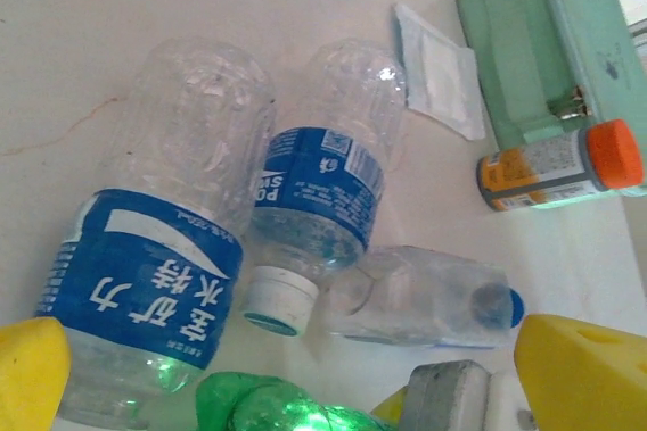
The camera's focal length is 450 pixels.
If the photo is cropped starting at the lower edge, would the orange-capped jar be removed before the white packet seen at <440, 66>?

Yes

Suppose a depth sensor read the orange-capped jar as exactly as far away as the green bottle seen at <245, 409>, and the reading for the green bottle seen at <245, 409> was accurate. Was the reading for the orange-capped jar too low or too high?

Too low

Putting the orange-capped jar into the spot the green bottle seen at <245, 409> currently occupies means moving it which way in the image, left or right?

Left

Pulling the orange-capped jar toward the side edge of the photo it's closest to: right or left?

Right

Does the green bottle seen at <245, 409> fail to be nearer the camera than the white packet seen at <440, 66>?

No

To nest the green bottle seen at <245, 409> onto the white packet seen at <440, 66>, which horizontal direction must the green bottle seen at <245, 409> move as the camera sees it: left or right?

Right

